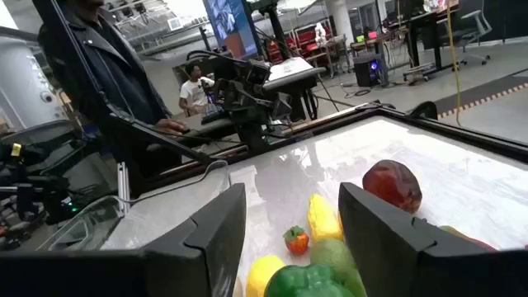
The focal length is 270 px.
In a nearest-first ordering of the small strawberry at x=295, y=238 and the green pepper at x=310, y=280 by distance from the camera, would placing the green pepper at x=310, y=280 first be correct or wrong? correct
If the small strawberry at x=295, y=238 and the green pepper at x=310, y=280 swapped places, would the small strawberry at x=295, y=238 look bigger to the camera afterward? yes
